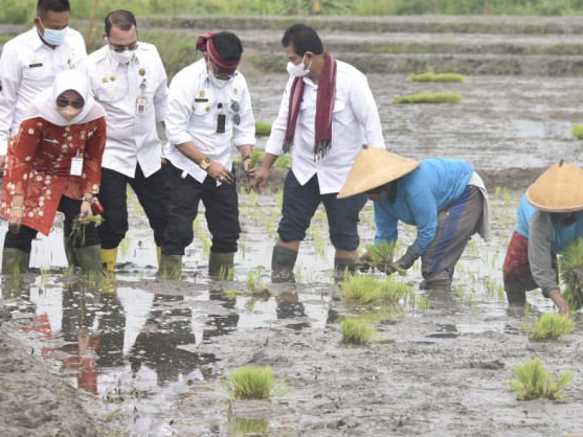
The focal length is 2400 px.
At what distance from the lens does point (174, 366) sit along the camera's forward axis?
37.8 feet

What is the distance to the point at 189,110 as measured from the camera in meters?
15.1

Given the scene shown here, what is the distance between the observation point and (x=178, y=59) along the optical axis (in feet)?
142

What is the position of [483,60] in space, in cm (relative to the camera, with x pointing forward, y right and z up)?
(4845, 387, 321)

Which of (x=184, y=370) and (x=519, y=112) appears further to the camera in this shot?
(x=519, y=112)

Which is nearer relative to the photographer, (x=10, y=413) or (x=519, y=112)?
(x=10, y=413)

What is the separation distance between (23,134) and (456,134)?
19.0 m

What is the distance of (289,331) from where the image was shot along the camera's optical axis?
1290 centimetres

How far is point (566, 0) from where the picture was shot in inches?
2570

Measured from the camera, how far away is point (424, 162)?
1459 centimetres

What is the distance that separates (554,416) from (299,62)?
535cm

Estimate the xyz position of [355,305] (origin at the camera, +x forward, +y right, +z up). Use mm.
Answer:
(14158, 377, -516)

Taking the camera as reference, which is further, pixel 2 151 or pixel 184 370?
pixel 2 151

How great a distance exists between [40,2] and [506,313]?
3.27 metres

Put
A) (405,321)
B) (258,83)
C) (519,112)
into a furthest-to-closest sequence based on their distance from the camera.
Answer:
(258,83) → (519,112) → (405,321)

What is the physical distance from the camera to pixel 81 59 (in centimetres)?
1418

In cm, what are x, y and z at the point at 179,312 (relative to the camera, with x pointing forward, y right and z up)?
(1371, -64, -54)

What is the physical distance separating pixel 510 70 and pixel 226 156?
33.0 meters

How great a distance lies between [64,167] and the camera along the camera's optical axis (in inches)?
523

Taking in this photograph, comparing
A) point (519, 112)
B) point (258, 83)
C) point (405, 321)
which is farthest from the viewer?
point (258, 83)

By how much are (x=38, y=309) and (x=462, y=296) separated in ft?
9.26

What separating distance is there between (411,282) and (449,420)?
6.04 m

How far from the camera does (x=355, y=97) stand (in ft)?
49.8
